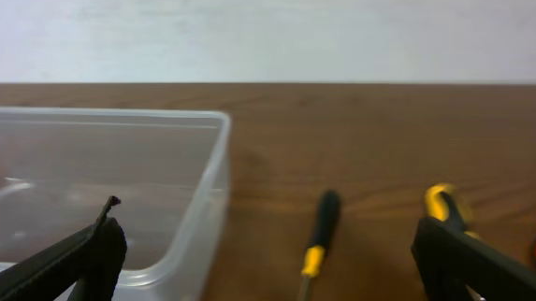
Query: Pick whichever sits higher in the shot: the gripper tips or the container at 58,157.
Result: In the shot, the container at 58,157 appears higher than the gripper tips.
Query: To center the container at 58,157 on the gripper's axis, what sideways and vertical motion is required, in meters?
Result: It's 0.254 m left and 0.109 m down.
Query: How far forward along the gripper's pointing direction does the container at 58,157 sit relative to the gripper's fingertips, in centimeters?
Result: That'd be 24.5 cm.
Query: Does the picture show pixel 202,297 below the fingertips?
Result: Yes.
